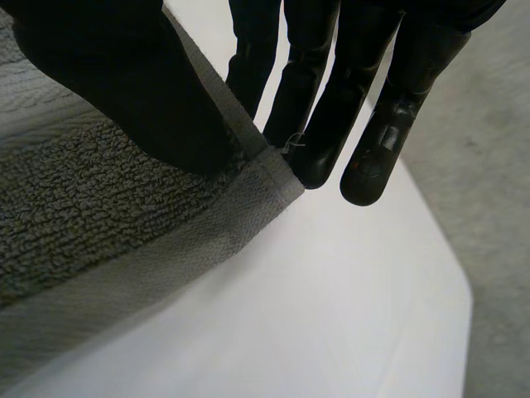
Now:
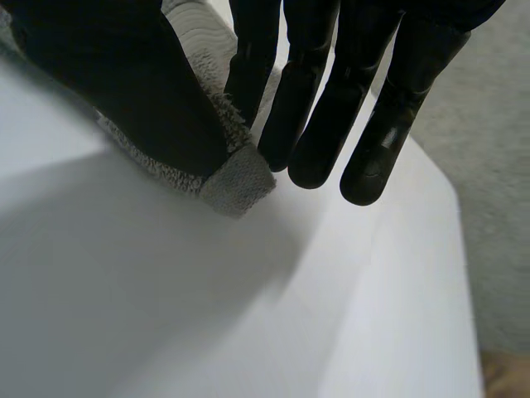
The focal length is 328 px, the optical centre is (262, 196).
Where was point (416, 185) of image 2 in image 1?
[431, 301]
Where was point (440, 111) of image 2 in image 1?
[476, 213]
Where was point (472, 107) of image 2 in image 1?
[511, 220]
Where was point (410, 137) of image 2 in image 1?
[439, 229]
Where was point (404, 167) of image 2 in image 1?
[423, 280]
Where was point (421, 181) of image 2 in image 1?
[438, 293]
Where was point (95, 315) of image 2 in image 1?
out of view
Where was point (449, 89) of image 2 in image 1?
[491, 196]
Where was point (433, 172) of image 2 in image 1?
[454, 274]
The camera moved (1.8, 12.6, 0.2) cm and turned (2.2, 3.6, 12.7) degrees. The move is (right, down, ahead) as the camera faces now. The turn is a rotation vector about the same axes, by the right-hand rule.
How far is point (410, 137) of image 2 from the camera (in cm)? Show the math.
Match in image 1: (439, 229)
Lens distortion: small
With the camera's turn undone = (439, 229) rotated by (-2.2, -3.6, -12.7) degrees = (418, 204)
Shift in y = 204 − 137 = 67 px
Pixels from centre = 204 − 196 = 8 px
Depth = (focal length × move down − pixels from centre × move ahead) ÷ shift = (328 × 12.6 − 8 × 0.2) ÷ 67 = (4132.8 − 1.6) ÷ 67 = 4131.2 ÷ 67 = 61.7 cm
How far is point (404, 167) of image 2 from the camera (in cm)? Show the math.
Match in image 1: (423, 280)
Lens distortion: small
With the camera's turn undone = (423, 280) rotated by (-2.2, -3.6, -12.7) degrees = (415, 256)
Shift in y = 256 − 167 = 89 px
Pixels from centre = 256 − 196 = 60 px
Depth = (focal length × move down − pixels from centre × move ahead) ÷ shift = (328 × 12.6 − 60 × 0.2) ÷ 89 = (4132.8 − 12) ÷ 89 = 4120.8 ÷ 89 = 46.3 cm
